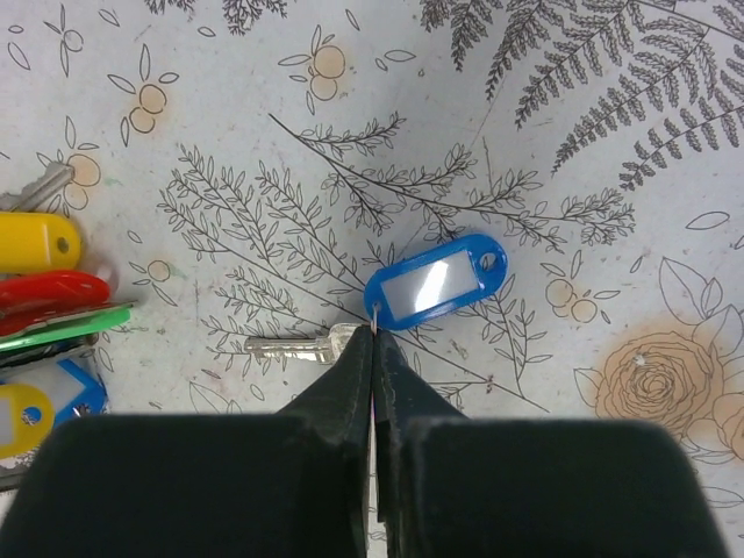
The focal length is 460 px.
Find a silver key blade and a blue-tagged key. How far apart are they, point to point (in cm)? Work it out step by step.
Silver key blade: pixel (58, 174), depth ≈ 15.8 cm
Blue-tagged key: pixel (443, 279), depth ≈ 14.9 cm
Offset in the image plane ≈ 13.9 cm
Depth offset = 15.8 − 14.9 = 0.9 cm
Straight-line distance = √(offset in the image plane² + depth offset²) = √(13.9² + 0.9²) = 13.9 cm
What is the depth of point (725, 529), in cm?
16.4
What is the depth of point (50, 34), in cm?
14.8
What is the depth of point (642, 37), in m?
0.131
